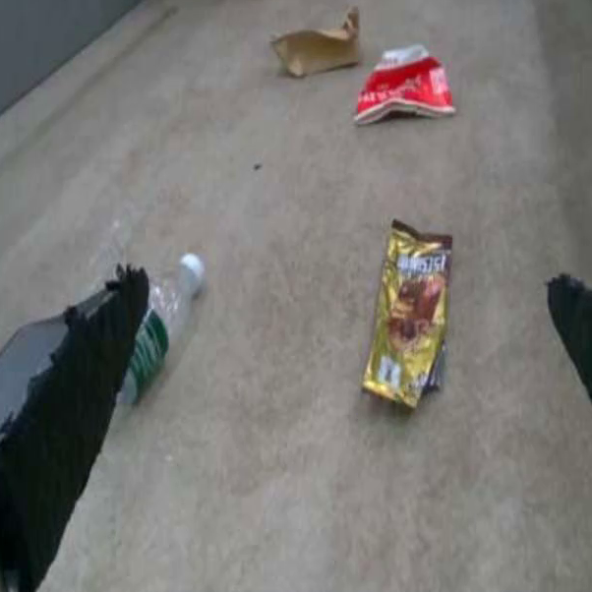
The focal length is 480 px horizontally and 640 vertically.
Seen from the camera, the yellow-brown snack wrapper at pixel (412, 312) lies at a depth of 19.9 inches.
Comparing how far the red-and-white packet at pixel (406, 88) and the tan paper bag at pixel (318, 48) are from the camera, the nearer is the red-and-white packet.
